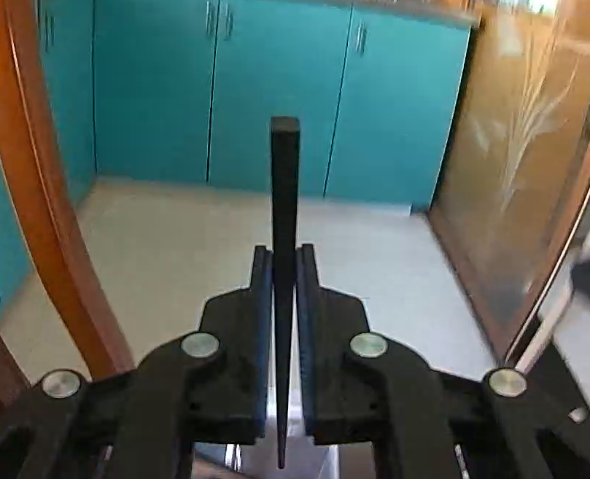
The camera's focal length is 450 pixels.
Query: Tell me the distance from the camera to the point at x=103, y=206. Measure in meters. No need to be exact.
Result: 1.5 m
Query: For the log: distance between the point at x=71, y=191 and the point at x=22, y=367? Measure in meters. No need to be exact.
Result: 0.7 m
Query: What distance is the point at x=71, y=191 from the camera at? Measure in meters. No need to be exact.
Result: 1.3 m
Query: Camera distance of the point at x=377, y=203? Measure in meters. No need to be exact.
Result: 1.7 m
